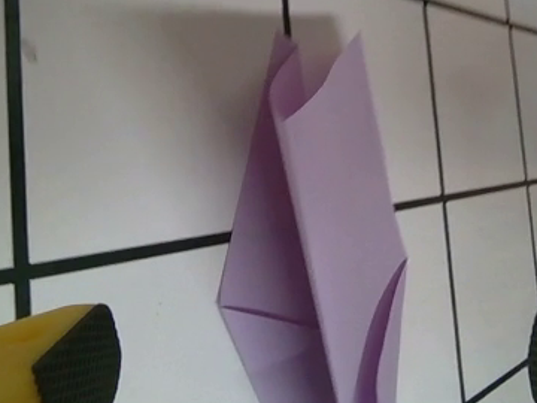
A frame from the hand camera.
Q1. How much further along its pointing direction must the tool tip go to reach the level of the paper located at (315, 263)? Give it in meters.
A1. Approx. 0.101 m.

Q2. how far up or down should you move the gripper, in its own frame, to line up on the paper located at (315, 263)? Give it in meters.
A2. Down by 0.071 m.

